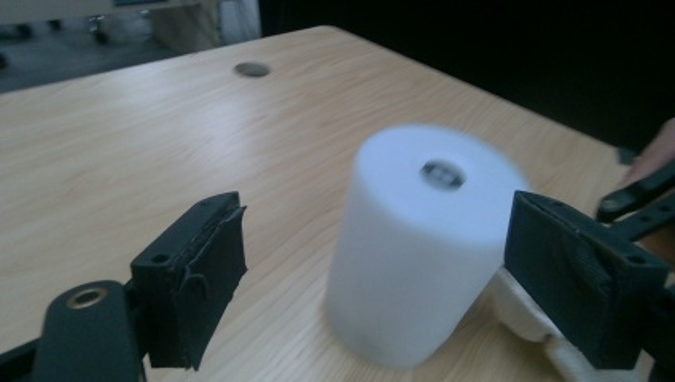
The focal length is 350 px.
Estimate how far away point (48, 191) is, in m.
0.269
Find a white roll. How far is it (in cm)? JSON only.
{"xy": [417, 258], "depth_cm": 14.3}
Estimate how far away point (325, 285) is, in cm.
24.4
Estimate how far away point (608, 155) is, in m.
0.443
